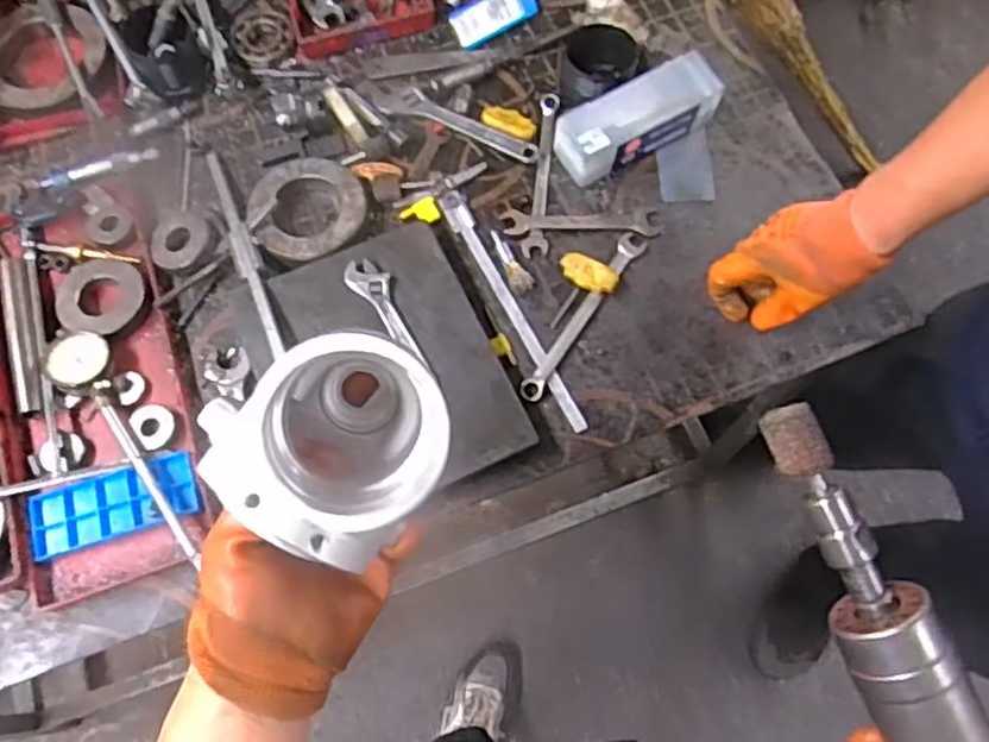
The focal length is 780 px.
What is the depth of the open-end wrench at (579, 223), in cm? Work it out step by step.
Edge pixels: (505, 224), (661, 225)
Physical span across the view: about 15.5 cm
Span in the image = sqrt((661 - 505)^2 + (225 - 224)^2) = 156 px
Depth = focal length * physical span / span in the image = 780 * 15.5 / 156 = 77.5 cm
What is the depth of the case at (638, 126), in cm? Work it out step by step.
Edge pixels: (558, 158), (718, 77)
Physical span across the view: about 18.2 cm
Span in the image = sqrt((718 - 558)^2 + (158 - 77)^2) = 179 px
Depth = focal length * physical span / span in the image = 780 * 18.2 / 179 = 79.3 cm
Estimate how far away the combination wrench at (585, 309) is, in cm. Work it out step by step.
Edge pixels: (638, 237), (523, 398)
Physical span across the view: about 18.6 cm
Span in the image = sqrt((638 - 523)^2 + (398 - 237)^2) = 198 px
Depth = focal length * physical span / span in the image = 780 * 18.6 / 198 = 73.3 cm
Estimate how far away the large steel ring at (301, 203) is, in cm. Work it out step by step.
Edge pixels: (247, 209), (367, 209)
Physical span across the view: about 11.9 cm
Span in the image = 367 - 247 = 120 px
Depth = focal length * physical span / span in the image = 780 * 11.9 / 120 = 77.3 cm
